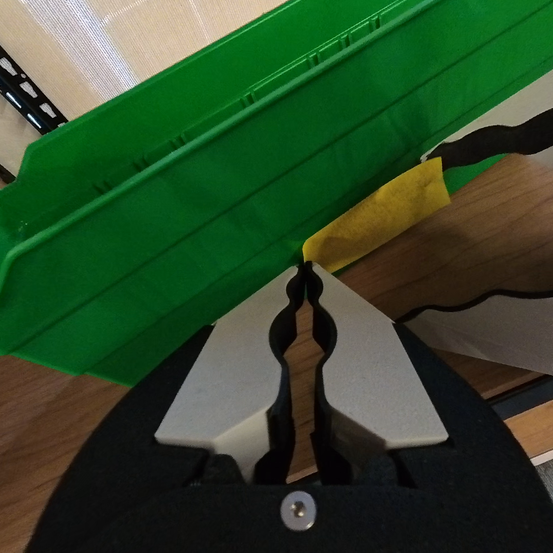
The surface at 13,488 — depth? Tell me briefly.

Around 171mm.

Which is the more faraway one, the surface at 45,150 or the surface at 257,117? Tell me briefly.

That would be the surface at 45,150.

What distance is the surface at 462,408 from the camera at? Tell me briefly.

That's 64mm.

